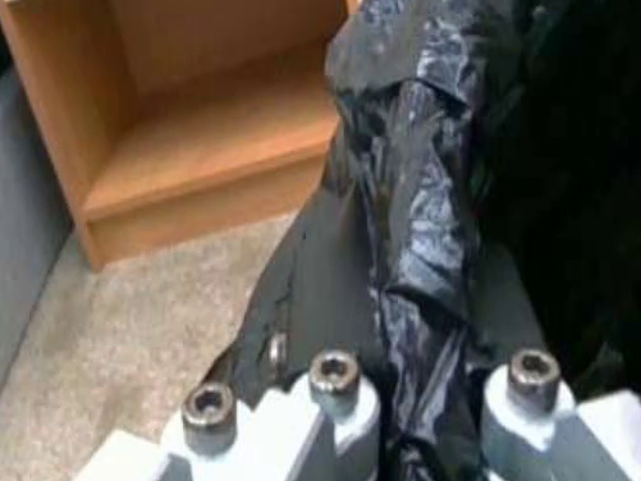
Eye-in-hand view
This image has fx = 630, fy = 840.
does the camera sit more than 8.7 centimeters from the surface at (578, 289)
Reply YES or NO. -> YES.
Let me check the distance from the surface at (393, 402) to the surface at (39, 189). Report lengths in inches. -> Just about 33.6 inches.
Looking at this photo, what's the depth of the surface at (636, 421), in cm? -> It's roughly 7.8 centimeters from the lens.
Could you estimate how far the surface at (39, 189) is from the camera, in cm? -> That's 84.9 centimeters.
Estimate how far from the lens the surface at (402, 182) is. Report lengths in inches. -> 4.0 inches from the camera.
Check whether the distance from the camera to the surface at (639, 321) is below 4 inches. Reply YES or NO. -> NO.
